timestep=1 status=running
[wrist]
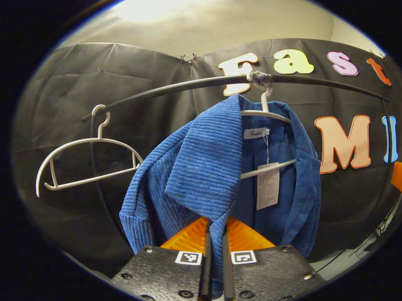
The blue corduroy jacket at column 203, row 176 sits eleven centimetres from the camera.
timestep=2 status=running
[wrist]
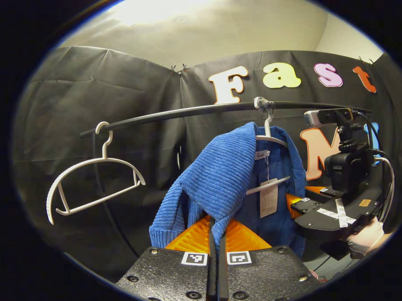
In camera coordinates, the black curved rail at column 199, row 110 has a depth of twenty-four centimetres.
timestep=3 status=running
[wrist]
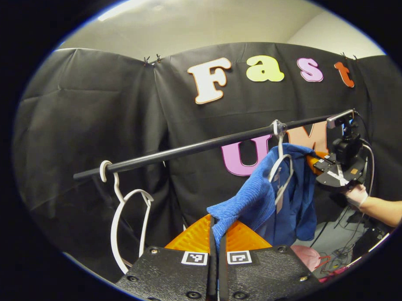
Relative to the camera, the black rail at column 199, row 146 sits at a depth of twenty-three centimetres.
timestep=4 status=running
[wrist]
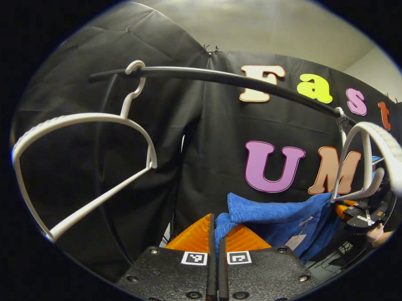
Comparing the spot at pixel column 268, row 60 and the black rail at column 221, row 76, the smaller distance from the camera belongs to the black rail at column 221, row 76.
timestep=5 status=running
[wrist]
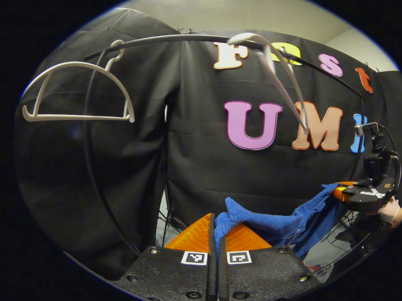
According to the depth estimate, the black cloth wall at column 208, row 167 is seventy-seven centimetres from the camera.
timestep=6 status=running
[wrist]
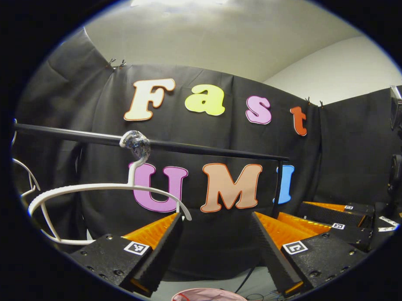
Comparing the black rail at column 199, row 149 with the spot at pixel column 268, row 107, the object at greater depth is the spot at pixel column 268, row 107.
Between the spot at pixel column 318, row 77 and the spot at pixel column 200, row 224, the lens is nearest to the spot at pixel column 200, row 224.
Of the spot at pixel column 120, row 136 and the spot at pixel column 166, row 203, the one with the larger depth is the spot at pixel column 166, row 203.
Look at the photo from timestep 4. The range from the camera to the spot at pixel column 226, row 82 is fourteen centimetres.
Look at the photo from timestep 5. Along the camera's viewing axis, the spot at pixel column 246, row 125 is sixty-eight centimetres out.
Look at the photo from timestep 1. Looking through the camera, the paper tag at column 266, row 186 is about twenty centimetres away.
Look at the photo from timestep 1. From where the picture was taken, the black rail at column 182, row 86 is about twenty-one centimetres away.
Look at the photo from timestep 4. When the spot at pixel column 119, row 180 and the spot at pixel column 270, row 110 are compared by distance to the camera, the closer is the spot at pixel column 119, row 180.
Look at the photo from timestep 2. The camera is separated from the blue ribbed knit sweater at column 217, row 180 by twelve centimetres.
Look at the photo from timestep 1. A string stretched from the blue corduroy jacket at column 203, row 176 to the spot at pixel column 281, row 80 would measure twenty-one centimetres.
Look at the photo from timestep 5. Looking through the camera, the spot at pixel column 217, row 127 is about seventy-three centimetres away.
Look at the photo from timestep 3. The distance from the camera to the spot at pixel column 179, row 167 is eighty-five centimetres.
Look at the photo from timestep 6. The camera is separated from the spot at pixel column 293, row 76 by one hundred seventeen centimetres.
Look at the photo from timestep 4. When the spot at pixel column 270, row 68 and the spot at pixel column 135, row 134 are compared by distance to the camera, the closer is the spot at pixel column 135, row 134.
